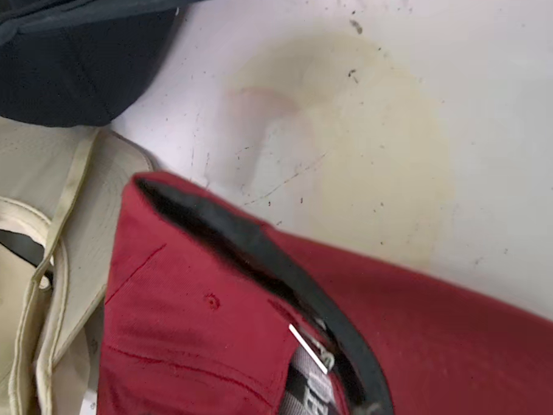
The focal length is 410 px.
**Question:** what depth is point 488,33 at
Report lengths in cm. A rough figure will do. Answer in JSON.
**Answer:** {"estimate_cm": 18}

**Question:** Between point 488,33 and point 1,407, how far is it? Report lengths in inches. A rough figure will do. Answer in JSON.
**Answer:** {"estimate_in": 14}

